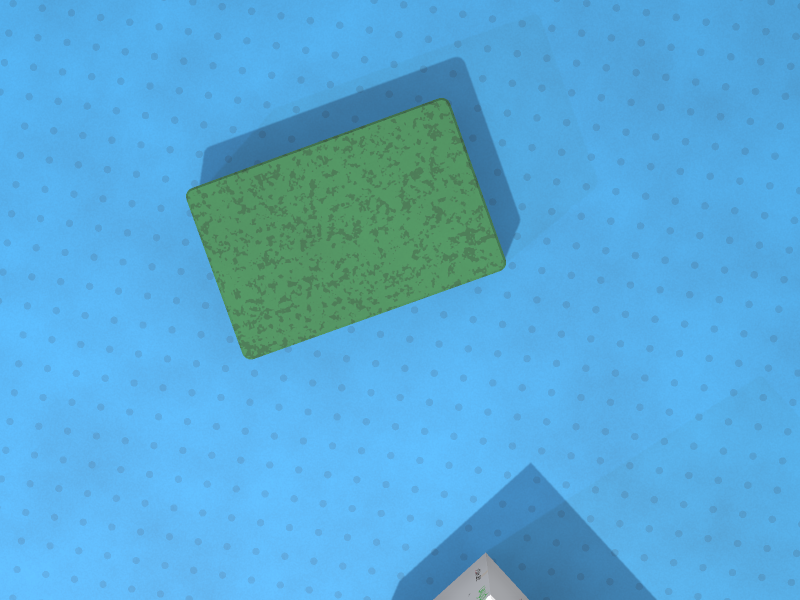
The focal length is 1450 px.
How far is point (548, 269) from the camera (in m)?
0.597
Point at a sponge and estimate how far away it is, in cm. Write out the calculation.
Pixel: (346, 229)
Opposite edges: (215, 276), (477, 181)
Size in the image = sqrt((477 - 215)^2 + (276 - 181)^2) = 279 px
True size ≈ 11.0 cm
Distance from the camera = focal length * true size / size in the image = 1450 * 11.0 / 279 = 57.2 cm
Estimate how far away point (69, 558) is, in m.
0.609
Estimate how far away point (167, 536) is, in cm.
60.8
